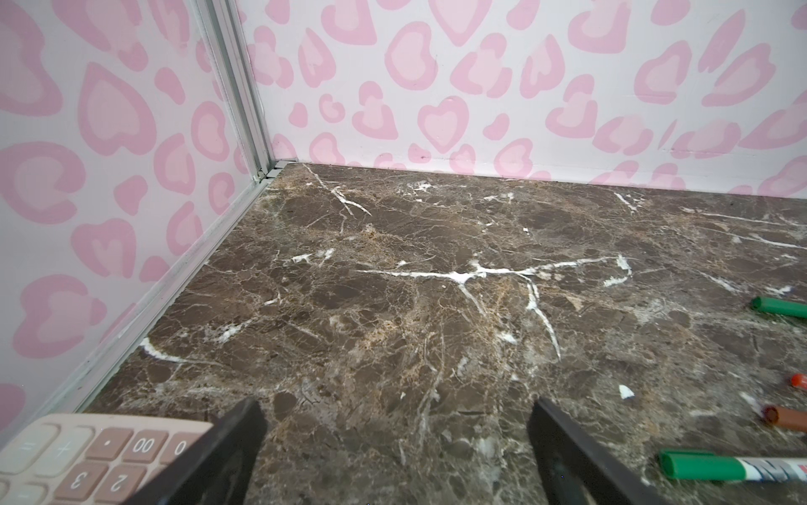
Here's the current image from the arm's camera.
To face the green-capped marker at (698, 466) head-on, the hand should translate 17.7 cm to the right and 8.7 cm down.
To face the pink calculator at (87, 459) head-on, the hand should translate 16.7 cm to the left and 7.7 cm down.
Moving straight along its axis, the tool tip reaches the level of the pink calculator at (87, 459) after 3.1 cm.
The along-axis distance from the fingertips to the green-capped marker at (698, 466) works out to 3.0 cm.
